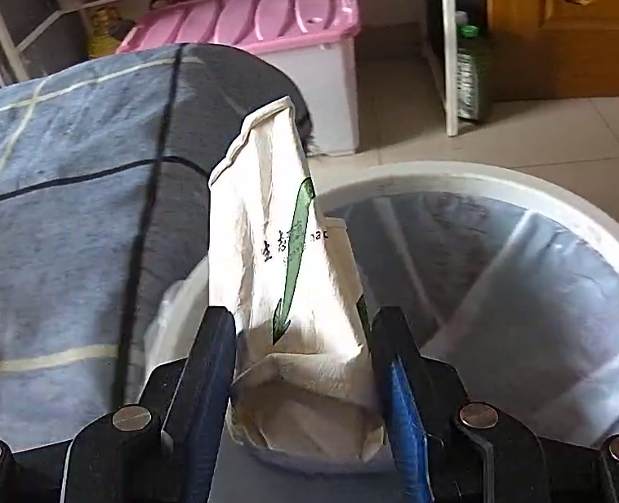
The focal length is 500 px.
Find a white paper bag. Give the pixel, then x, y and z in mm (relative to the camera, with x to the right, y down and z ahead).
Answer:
(294, 292), at (-3, 9, 111)

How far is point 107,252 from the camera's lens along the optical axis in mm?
269

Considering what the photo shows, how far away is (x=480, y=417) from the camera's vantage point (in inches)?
3.16

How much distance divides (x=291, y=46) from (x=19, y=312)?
0.78 m

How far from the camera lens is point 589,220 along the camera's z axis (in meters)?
0.23

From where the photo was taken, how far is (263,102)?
494mm

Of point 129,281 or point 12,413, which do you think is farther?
point 129,281

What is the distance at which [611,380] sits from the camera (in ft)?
0.71

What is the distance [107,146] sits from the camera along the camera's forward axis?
351 millimetres

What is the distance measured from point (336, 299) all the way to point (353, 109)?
0.97 m

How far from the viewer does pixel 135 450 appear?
0.07 m

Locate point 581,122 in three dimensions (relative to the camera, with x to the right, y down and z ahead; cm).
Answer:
(67.5, -30.2, 108.6)

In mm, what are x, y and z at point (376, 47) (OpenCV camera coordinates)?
(199, -586, 1366)

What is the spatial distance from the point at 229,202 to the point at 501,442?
0.293 ft

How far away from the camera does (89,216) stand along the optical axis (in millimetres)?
296

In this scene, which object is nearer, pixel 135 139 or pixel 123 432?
pixel 123 432

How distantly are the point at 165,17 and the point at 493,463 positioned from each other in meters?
1.25
